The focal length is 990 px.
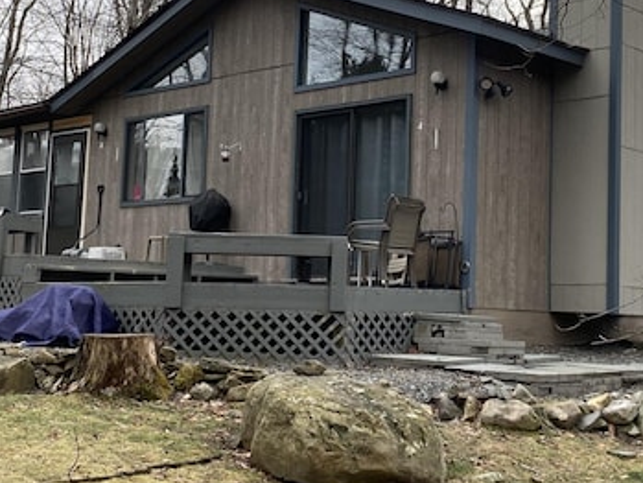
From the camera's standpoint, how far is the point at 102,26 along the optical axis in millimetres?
24163

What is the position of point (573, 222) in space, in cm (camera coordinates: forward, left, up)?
(993, -255, 19)

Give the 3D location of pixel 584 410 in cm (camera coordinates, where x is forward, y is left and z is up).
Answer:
(614, -163, -104)

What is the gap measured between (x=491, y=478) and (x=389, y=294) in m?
3.54

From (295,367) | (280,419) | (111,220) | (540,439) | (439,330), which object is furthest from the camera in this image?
(111,220)

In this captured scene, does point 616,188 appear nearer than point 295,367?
No

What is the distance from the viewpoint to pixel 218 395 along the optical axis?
622cm

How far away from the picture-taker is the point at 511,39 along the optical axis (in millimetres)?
8912

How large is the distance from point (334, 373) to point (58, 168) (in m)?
8.45

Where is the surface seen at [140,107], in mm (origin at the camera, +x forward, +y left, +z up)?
(12766, 2313, 1718)

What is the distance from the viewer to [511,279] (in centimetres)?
965

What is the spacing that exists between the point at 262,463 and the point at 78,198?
31.5 feet

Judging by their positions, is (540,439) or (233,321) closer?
(540,439)

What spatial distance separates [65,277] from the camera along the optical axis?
9924 millimetres

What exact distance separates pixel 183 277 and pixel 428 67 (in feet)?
11.0

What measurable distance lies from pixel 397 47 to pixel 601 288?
3.17 metres

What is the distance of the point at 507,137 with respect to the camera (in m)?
9.57

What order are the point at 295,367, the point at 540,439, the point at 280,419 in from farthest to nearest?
the point at 295,367 → the point at 540,439 → the point at 280,419

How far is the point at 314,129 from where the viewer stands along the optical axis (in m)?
10.8

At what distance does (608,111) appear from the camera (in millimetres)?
9679

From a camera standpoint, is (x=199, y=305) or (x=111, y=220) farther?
(x=111, y=220)

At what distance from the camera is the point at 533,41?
9057mm

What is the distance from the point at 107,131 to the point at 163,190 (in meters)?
1.36
